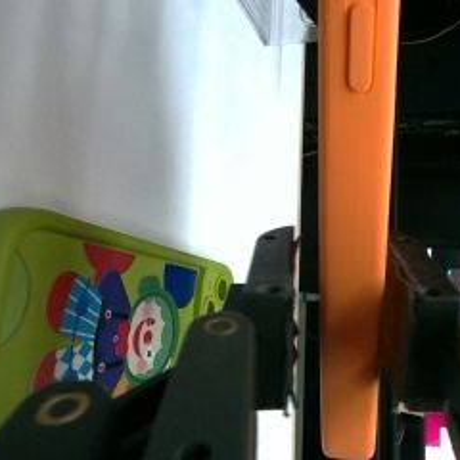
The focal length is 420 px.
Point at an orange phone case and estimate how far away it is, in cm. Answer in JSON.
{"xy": [357, 22], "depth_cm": 6.8}
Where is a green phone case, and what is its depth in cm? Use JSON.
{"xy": [77, 299], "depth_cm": 13.0}
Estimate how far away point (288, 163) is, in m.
0.40
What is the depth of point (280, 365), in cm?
7.9
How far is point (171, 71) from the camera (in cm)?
20.2
